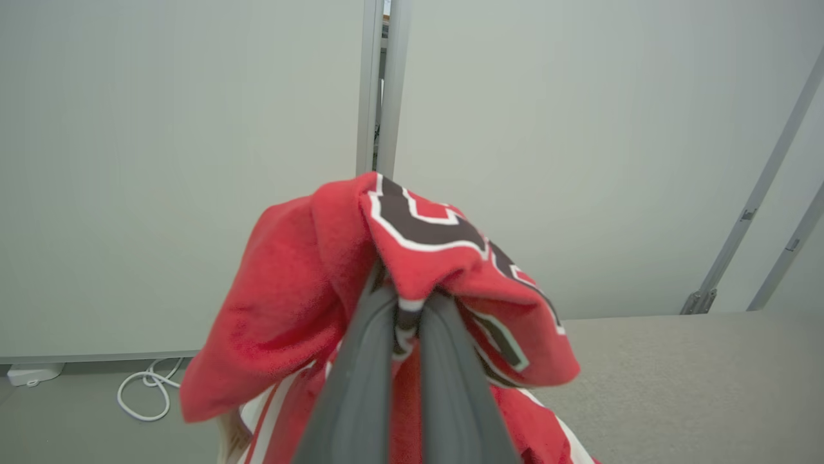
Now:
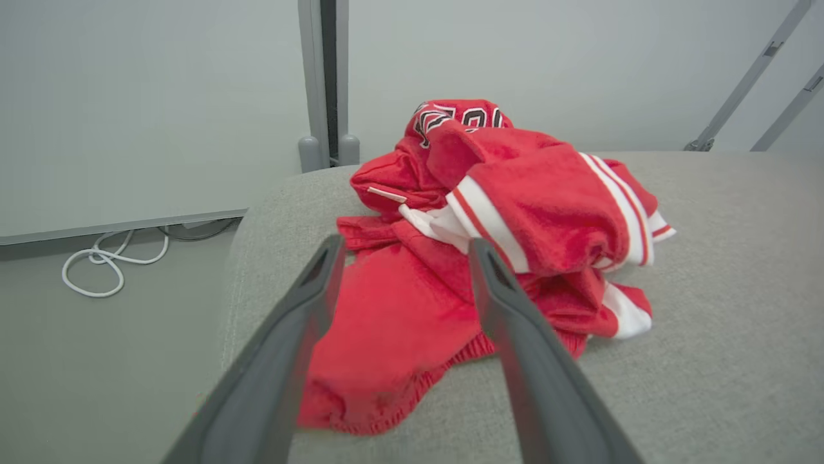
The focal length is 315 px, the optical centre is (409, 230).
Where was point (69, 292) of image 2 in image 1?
[119, 411]
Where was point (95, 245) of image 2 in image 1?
[150, 367]
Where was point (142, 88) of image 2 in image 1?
[231, 252]
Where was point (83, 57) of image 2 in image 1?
[195, 230]
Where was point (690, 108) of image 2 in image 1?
[684, 262]
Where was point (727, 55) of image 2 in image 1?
[708, 220]
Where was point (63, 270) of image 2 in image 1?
[119, 389]
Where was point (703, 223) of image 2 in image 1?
[675, 404]
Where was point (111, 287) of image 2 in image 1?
[156, 412]
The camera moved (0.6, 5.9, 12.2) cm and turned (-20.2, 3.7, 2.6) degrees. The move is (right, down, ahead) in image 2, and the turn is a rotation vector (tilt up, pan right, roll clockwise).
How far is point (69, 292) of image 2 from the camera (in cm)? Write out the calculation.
In image 1: (119, 411)
Lens distortion: too large to triangulate
Estimated depth ~ 55.6 cm
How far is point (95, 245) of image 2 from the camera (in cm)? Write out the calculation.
In image 1: (150, 367)
Lens distortion: too large to triangulate
Estimated depth ~ 62.5 cm
